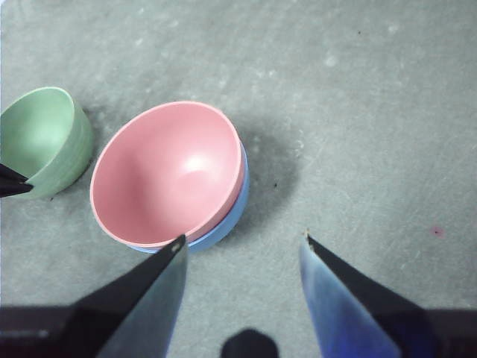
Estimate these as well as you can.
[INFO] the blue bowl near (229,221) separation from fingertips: 17.1cm
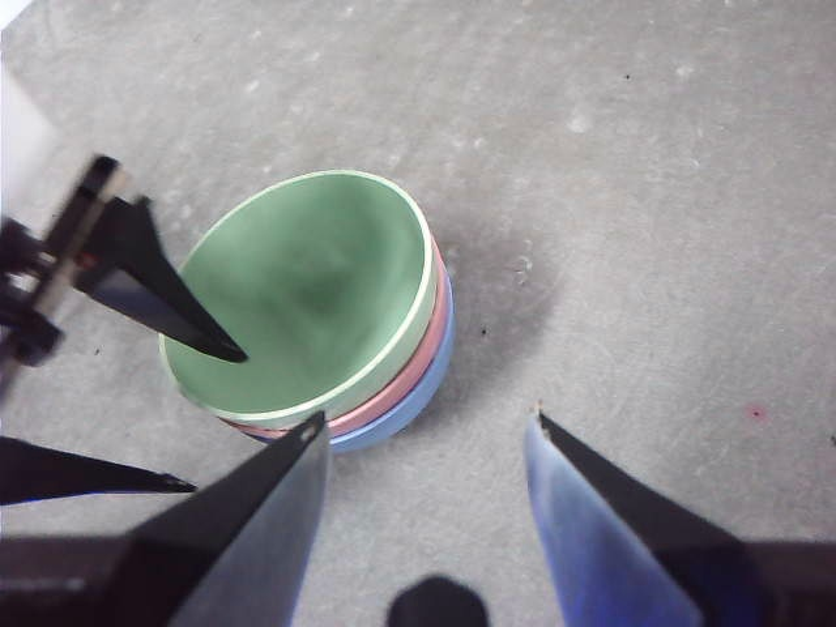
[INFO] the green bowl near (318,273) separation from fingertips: 24.7cm
